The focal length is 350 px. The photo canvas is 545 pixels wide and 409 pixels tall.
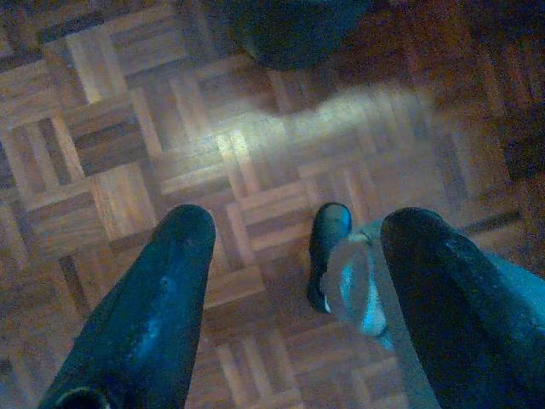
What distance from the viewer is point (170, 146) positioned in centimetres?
62.9

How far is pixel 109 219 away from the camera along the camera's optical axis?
25.02 inches

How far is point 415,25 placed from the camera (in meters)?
0.61

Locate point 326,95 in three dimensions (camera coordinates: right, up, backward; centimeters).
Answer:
(9.9, 20.2, -61.7)

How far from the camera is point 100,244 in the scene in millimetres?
636

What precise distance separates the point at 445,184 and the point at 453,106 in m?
0.14

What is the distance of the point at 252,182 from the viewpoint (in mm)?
631

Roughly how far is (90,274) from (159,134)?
11.42 inches

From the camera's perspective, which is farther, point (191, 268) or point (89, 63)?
point (89, 63)

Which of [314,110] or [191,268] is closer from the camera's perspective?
[191,268]

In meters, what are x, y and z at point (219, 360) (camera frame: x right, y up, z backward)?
(-0.099, -0.290, -0.650)

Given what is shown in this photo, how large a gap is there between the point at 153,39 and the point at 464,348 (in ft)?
2.28

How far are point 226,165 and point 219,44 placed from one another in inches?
8.61

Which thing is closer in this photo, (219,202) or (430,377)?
(430,377)

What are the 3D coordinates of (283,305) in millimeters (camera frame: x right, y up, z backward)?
(23, -186, -648)

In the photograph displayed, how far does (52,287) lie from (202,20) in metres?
0.56

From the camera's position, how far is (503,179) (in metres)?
0.62

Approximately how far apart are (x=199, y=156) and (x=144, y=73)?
7.21 inches

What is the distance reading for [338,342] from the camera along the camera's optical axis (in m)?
0.65

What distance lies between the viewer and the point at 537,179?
61.8 centimetres

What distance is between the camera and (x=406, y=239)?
0.09m
